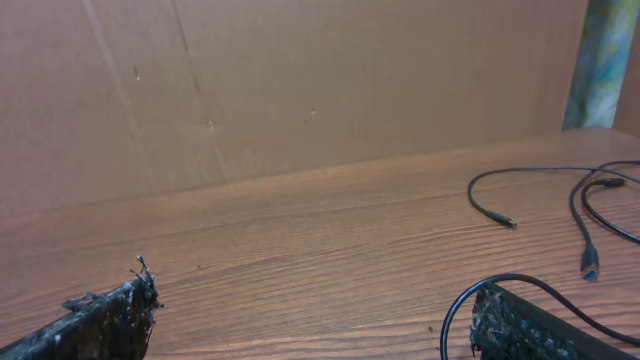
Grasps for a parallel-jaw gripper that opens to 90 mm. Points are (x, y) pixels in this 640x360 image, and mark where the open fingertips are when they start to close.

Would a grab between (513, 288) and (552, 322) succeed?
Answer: Yes

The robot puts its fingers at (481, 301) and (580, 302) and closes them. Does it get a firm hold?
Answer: Yes

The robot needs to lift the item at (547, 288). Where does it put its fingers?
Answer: [[522, 290], [538, 317]]

